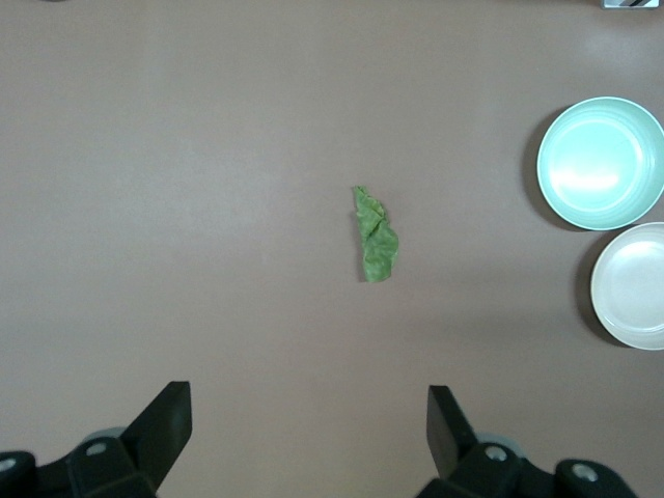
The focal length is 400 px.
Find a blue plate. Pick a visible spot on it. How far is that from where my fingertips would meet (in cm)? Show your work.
Where the fingertips would meet: at (310, 405), depth ≈ 16.4 cm
Blue plate: at (600, 160), depth ≈ 62.0 cm
Ahead = object depth − fingertip depth = 62.0 − 16.4 = 45.6 cm
Right of the fingertips ≈ 42.2 cm
Down from the fingertips ≈ -20.7 cm
Total distance = √(ahead² + right² + down²) = √(45.6² + 42.2² + (-20.7)²) = 65.5 cm
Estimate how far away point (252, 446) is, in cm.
66.7
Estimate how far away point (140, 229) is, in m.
0.64
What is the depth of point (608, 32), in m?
0.61
